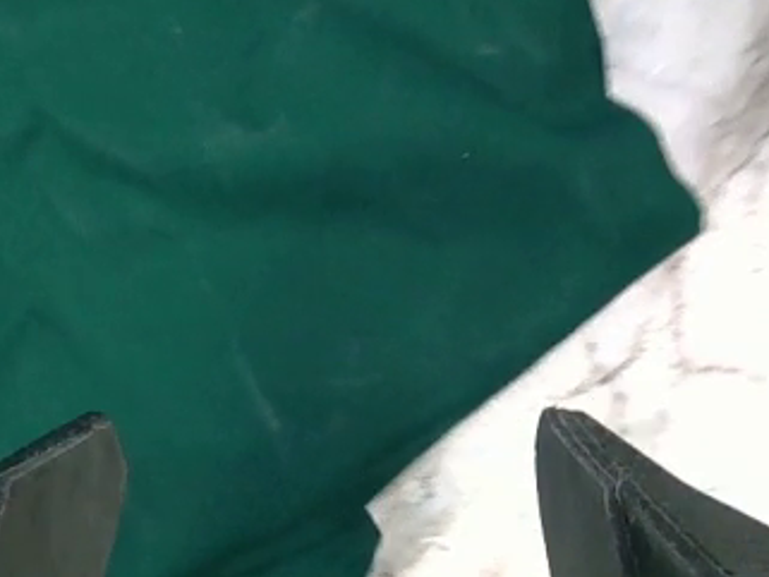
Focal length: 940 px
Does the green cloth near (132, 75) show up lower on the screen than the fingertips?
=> No.
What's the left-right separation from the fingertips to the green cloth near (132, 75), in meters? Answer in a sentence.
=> Lining my fingers up with the green cloth near (132, 75) takes a sideways move of 0.04 m to the left.
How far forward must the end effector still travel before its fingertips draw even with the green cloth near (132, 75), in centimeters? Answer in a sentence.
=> Measured along the approach axis, the fingertips are short of the green cloth near (132, 75) by 9 cm.
